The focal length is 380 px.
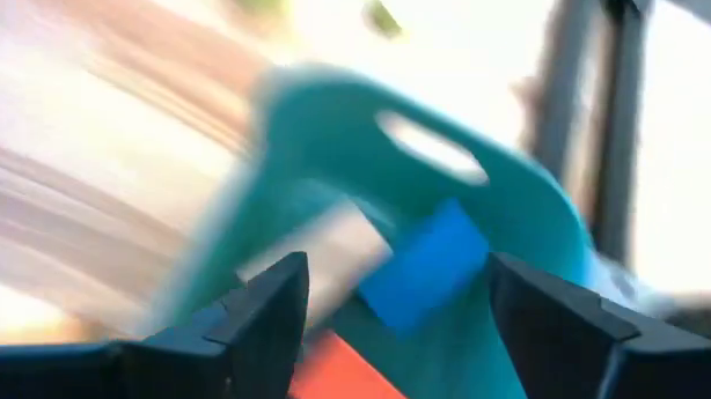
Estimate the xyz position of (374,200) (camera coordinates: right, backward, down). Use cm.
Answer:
(1.1, -21.0, 0.1)

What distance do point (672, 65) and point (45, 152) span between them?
47.6 centimetres

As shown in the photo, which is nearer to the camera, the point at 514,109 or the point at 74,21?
the point at 74,21

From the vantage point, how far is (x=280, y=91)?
0.15 meters

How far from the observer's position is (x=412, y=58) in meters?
0.26

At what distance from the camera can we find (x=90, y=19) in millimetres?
206

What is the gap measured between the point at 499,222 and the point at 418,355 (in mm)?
80

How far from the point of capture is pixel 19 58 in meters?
0.19

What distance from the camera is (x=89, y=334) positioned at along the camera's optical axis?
165 mm

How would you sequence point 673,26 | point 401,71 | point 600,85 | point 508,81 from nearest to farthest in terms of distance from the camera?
point 401,71, point 508,81, point 600,85, point 673,26

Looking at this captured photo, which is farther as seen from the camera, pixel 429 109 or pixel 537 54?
pixel 537 54

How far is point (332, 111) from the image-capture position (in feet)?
0.54

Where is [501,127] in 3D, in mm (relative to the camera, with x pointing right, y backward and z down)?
(104, -265, -51)

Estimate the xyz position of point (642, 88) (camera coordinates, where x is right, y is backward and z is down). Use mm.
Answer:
(237, -302, -92)

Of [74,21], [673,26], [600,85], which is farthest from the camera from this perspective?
[673,26]

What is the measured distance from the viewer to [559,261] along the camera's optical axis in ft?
0.52

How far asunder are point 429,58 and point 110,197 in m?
0.21

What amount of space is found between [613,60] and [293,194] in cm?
29.1

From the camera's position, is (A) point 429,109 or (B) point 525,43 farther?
(B) point 525,43

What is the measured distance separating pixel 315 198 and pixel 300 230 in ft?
0.07

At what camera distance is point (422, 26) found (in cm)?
27.2

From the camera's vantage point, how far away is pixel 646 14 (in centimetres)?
33.1

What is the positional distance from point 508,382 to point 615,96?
24.4cm
